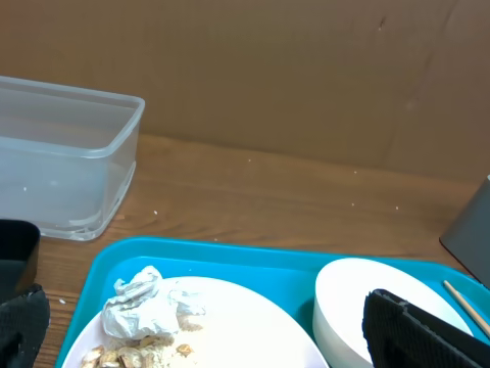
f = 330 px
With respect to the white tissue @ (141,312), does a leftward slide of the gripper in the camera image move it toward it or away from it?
Toward it.
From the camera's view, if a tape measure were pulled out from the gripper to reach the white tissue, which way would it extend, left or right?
Left.
